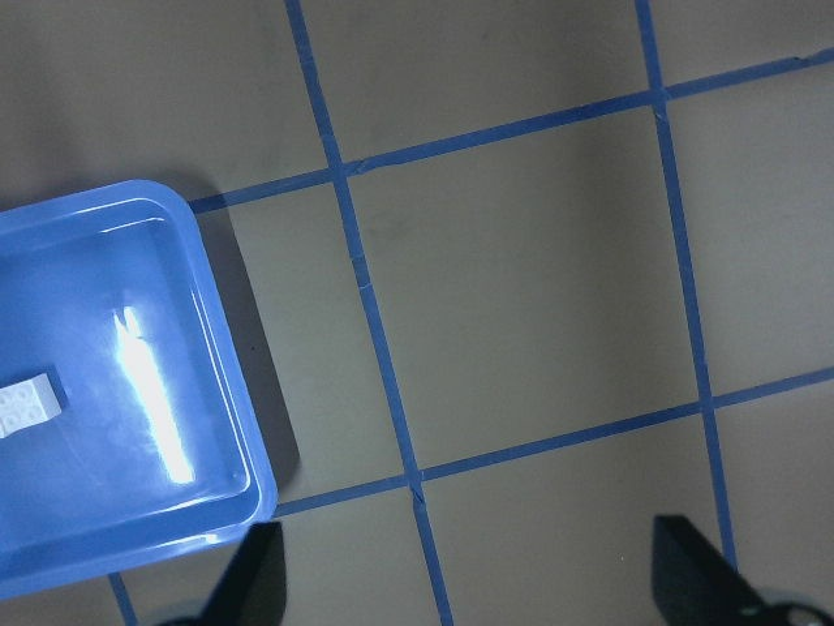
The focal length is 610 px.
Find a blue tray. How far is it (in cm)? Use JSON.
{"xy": [149, 470], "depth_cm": 46.0}
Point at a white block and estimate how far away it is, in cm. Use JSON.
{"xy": [28, 401], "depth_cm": 42.7}
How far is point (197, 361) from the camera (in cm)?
44.8
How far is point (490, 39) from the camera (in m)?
0.424
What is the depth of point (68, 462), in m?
0.456
